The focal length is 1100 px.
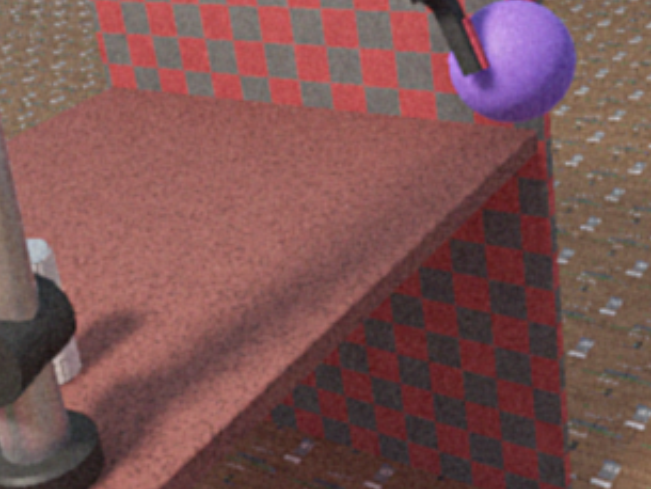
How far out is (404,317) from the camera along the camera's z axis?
1693 millimetres

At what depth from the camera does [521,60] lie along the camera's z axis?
0.58m

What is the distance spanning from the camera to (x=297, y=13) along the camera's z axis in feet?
5.04

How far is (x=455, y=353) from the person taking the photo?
1670 millimetres

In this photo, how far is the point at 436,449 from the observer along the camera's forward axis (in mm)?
1785
